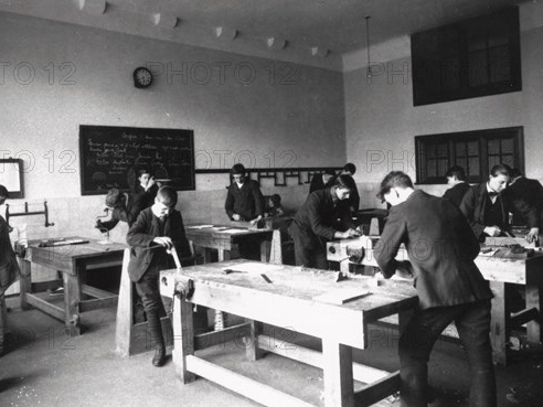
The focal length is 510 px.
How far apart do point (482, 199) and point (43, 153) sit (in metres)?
5.52

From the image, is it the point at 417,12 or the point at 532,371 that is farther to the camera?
the point at 417,12

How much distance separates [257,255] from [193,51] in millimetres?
4044

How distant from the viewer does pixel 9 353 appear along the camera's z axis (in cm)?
458

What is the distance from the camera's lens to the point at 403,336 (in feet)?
9.99

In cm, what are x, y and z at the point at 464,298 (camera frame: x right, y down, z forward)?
(105, 52, 282)

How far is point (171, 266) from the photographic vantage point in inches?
183

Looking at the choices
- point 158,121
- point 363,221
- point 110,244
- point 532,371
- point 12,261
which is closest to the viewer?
point 532,371

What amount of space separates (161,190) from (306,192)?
6307 mm

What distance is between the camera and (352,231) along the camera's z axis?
206 inches

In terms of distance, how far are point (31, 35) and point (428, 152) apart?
7183mm

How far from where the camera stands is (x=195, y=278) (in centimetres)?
357

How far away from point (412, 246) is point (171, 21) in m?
6.48

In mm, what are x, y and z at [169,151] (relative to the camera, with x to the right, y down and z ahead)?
(-1651, -839, 8173)

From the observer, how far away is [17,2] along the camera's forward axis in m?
6.54

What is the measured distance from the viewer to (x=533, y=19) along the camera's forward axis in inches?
326

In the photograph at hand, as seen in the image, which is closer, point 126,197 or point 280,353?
point 280,353

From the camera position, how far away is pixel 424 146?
10.0 meters

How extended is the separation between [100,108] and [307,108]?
4.49 metres

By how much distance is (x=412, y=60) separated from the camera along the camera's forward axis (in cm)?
986

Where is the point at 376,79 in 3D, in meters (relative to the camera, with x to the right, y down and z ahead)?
(2.18, -2.56, 10.59)

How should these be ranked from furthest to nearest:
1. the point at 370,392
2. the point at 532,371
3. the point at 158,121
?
the point at 158,121, the point at 532,371, the point at 370,392

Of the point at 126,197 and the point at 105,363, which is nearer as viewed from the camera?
the point at 105,363
